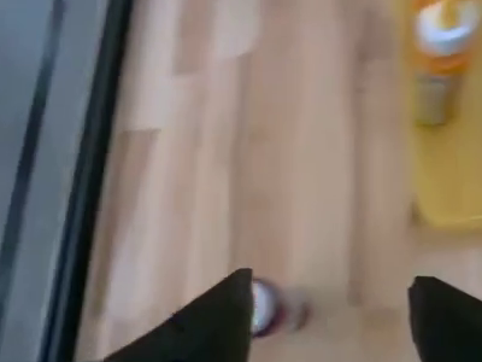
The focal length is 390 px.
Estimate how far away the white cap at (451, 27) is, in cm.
20.5
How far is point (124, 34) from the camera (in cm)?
39.6
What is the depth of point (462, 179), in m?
0.283
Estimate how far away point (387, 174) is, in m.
0.298
